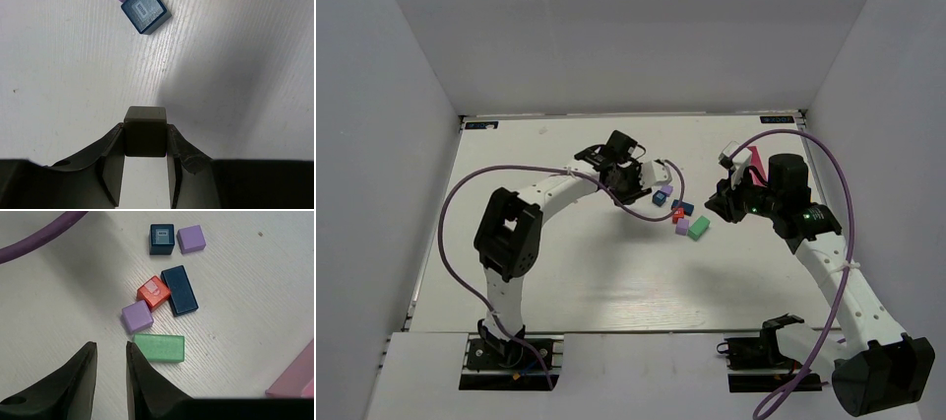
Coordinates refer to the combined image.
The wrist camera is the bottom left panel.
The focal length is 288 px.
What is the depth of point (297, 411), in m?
0.033
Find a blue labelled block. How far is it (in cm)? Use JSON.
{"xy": [162, 238], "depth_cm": 35.5}
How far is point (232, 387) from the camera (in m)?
0.345
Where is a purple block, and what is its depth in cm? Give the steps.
Location: (137, 317)
Endpoints: (123, 323), (149, 311)
Apparent span = √((149 − 123)² + (323 − 311)²) = 29 px
Physical span ≈ 3.4 cm
Depth = focal length × physical span / apparent span = 288 × 3.4 / 29 = 33.8 cm
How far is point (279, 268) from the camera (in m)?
0.374
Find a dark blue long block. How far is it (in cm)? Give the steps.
Location: (179, 289)
Endpoints: (171, 268), (187, 313)
Apparent span = √((187 − 171)² + (313 − 268)²) = 48 px
Physical span ≈ 6.0 cm
Depth = focal length × physical span / apparent span = 288 × 6.0 / 48 = 36.0 cm
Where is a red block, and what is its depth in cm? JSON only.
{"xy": [154, 291], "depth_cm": 34.1}
